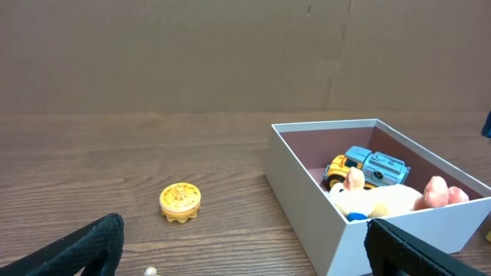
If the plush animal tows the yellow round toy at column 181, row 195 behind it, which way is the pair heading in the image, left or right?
right
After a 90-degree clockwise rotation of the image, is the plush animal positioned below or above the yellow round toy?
below
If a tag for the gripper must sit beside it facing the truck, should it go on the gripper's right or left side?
right
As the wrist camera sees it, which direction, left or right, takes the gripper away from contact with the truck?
left
